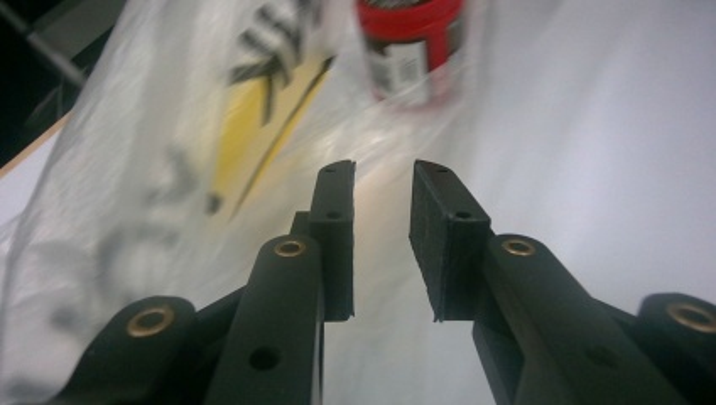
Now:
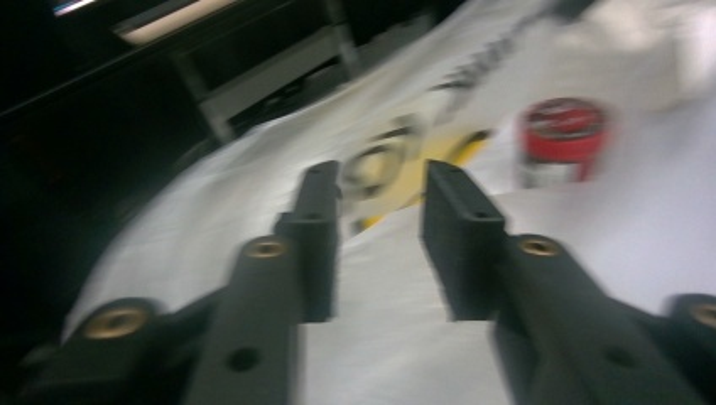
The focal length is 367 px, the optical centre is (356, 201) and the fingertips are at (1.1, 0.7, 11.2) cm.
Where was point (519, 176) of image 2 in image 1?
[370, 70]
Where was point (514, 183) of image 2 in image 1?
[371, 88]
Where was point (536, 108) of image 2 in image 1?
out of view
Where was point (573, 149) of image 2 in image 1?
[423, 17]
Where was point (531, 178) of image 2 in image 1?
[382, 69]
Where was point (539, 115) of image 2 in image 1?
out of view
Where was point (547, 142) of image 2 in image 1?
[393, 13]
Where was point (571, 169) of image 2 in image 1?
[426, 48]
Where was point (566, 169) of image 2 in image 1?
[420, 49]
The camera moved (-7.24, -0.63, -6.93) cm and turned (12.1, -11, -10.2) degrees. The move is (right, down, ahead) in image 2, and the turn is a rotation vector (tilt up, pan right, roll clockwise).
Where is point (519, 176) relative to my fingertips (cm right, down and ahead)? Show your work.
Match in image 1: (370, 70)
Lens distortion: small
Corrected for the turn = (370, 70) rotated by (-12.1, 11, 10.2) degrees = (455, 160)
Disparity in x = 455 - 519 = -64 px
Pixels from centre = 455 - 356 = 99 px
Depth = (focal length * move right - pixels from centre * move ahead) / disparity = (367 * (-7.24) - 99 * (-6.93)) / (-64) = (-2657.08 - (-686.07)) / (-64) = -1971.01 / (-64) = 30.8 cm
Right of the camera = (x - centre x) * depth / focal length = (519 - 356) * 30.8 / 367 = 13.7 cm
Down from the camera = (y - centre y) * depth / focal length = (176 - 201) * 30.8 / 367 = -2.1 cm
From the fingertips = (right, down, depth) - fingertips = (13.7, -2.1, 30.8) - (1.1, 0.7, 11.2) = (12.6, -2.8, 19.6) cm
Would closing now pinch that exact spot? no
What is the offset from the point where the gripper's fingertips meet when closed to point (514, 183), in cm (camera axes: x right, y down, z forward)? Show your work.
Match in image 1: (371, 88)
Lens distortion: small
Corrected for the turn = (371, 88) rotated by (-12.1, 11, 10.2) degrees = (454, 177)
Disparity in x = 454 - 514 = -60 px
Pixels from centre = 454 - 356 = 98 px
Depth = (focal length * move right - pixels from centre * move ahead) / disparity = (367 * (-7.24) - 98 * (-6.93)) / (-60) = (-2657.08 - (-679.14)) / (-60) = -1977.94 / (-60) = 33.0 cm
Right of the camera = (x - centre x) * depth / focal length = (514 - 356) * 33.0 / 367 = 14.2 cm
Down from the camera = (y - centre y) * depth / focal length = (183 - 201) * 33.0 / 367 = -1.6 cm
From the fingertips = (right, down, depth) - fingertips = (14.2, -1.6, 33.0) - (1.1, 0.7, 11.2) = (13.1, -2.3, 21.8) cm
Would closing now pinch that exact spot? no
